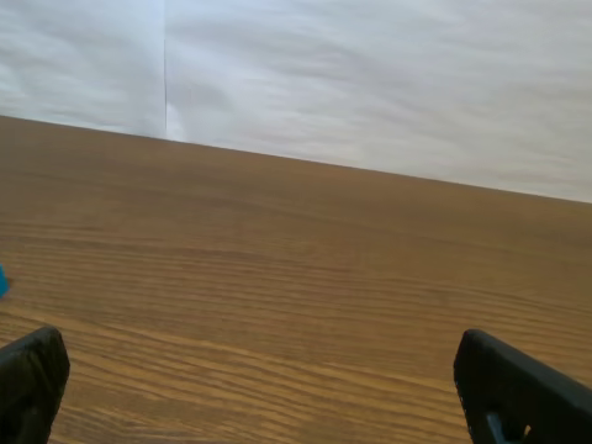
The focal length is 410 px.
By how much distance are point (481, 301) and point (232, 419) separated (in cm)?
26.9

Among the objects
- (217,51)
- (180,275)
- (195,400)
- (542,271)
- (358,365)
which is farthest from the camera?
(217,51)

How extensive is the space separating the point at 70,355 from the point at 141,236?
15.6 cm

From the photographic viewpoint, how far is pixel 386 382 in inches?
12.05

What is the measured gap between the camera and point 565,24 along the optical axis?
520mm

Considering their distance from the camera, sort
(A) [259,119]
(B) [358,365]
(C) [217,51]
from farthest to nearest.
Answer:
(A) [259,119] → (C) [217,51] → (B) [358,365]

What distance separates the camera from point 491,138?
603 mm

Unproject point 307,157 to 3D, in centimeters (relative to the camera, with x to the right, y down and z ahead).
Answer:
(1.7, -10.1, 63.7)

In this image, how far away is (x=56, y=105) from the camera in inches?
24.32

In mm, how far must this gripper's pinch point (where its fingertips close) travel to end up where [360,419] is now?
212

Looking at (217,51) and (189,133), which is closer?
(217,51)

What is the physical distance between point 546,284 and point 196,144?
1.637ft

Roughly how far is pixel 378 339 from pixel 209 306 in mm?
145

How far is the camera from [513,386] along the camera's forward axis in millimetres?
79

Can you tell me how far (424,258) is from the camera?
457 mm

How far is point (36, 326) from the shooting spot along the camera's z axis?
11.64 inches

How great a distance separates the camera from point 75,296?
0.328m

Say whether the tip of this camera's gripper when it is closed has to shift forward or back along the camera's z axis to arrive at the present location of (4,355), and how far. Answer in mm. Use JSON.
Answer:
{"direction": "back", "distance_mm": 22}

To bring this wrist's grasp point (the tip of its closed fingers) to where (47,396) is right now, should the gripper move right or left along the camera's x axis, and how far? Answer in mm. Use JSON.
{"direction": "left", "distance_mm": 48}

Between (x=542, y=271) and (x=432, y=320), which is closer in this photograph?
(x=432, y=320)

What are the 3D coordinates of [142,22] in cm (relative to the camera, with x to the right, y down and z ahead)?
(-21.4, -27.8, 54.5)

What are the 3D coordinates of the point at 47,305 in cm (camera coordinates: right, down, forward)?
(-20.6, 6.9, 31.5)

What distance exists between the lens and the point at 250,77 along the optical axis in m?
0.577

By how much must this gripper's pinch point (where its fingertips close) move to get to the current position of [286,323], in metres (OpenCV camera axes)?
(0.000, 0.054, 0.243)

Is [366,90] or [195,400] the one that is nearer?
[195,400]

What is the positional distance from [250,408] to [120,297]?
15.0 centimetres

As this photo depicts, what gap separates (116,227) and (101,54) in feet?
1.012
